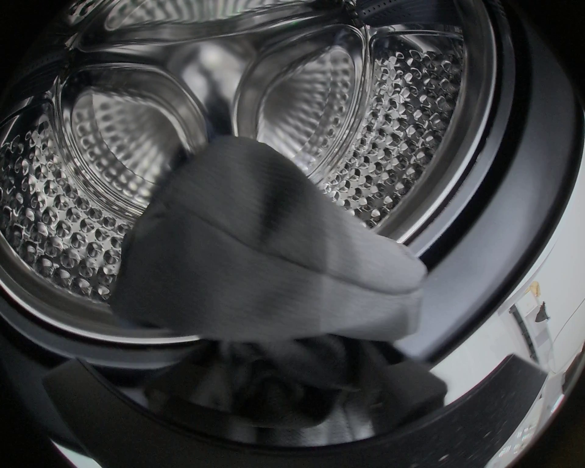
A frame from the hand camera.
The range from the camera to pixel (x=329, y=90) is 0.208 meters.
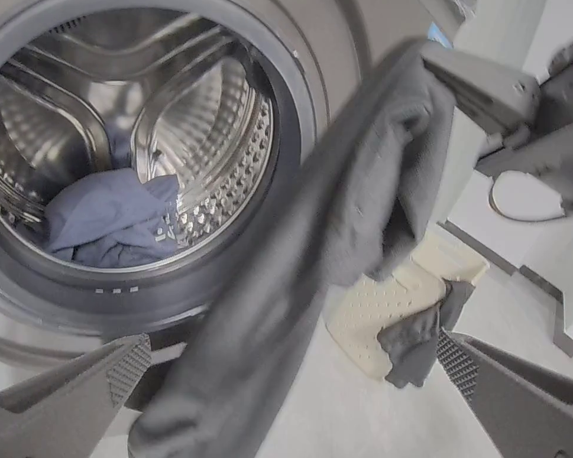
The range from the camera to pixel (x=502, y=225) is 1.991 meters.
